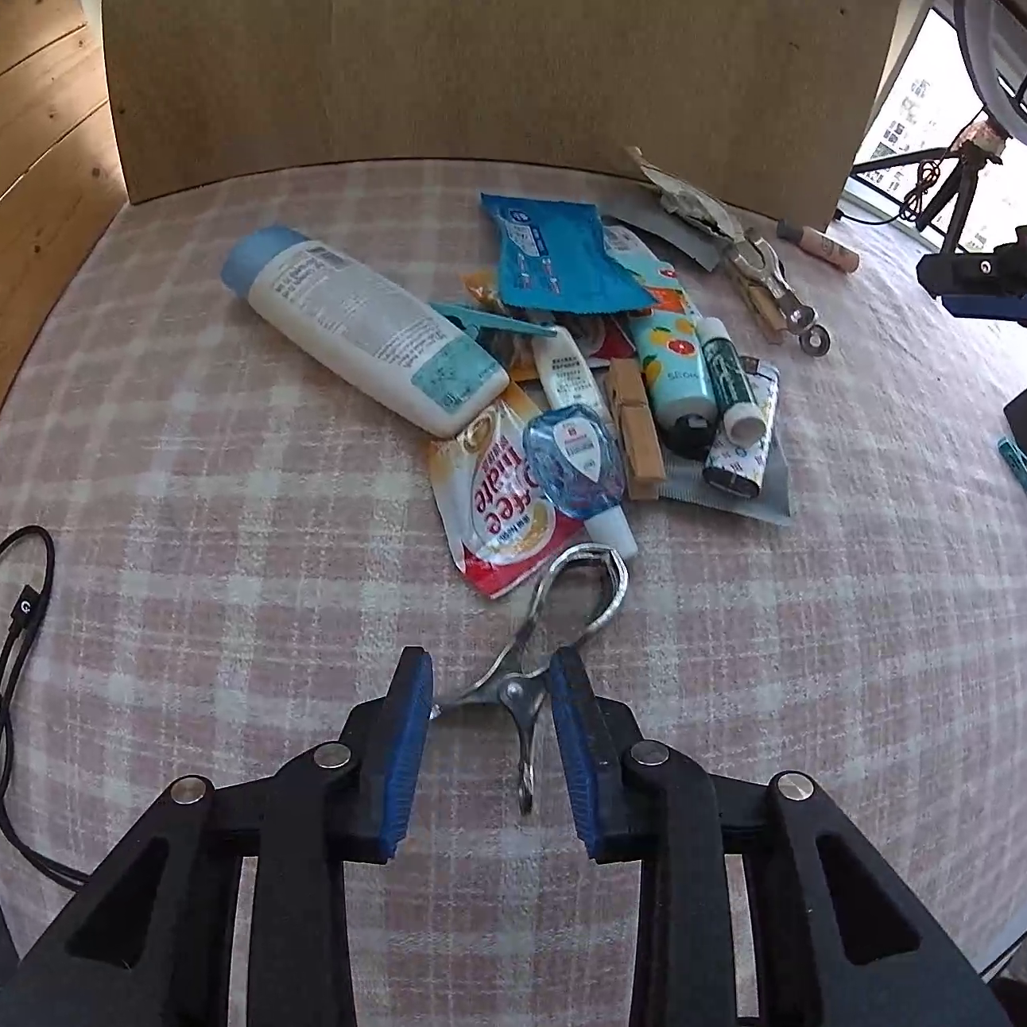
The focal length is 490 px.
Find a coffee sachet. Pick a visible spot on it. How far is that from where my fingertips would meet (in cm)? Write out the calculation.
Where the fingertips would meet: pixel (491, 655), depth ≈ 13.1 cm
Coffee sachet: pixel (492, 502), depth ≈ 17.6 cm
Forward = object depth - fingertip depth = 17.6 - 13.1 = 4.5 cm
Right of the fingertips ≈ 0.0 cm
Down from the fingertips ≈ -4.3 cm
Total distance = √(forward² + right² + down²) = √(4.5² + 0.0² + (-4.3)²) = 6.2 cm
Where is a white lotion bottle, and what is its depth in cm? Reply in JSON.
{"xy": [358, 327], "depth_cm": 18.3}
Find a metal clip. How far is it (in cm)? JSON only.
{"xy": [511, 693], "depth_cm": 15.4}
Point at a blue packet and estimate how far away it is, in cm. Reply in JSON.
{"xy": [557, 257], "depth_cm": 21.9}
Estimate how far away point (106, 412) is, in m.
0.20
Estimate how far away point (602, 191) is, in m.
0.28
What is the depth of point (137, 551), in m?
0.17
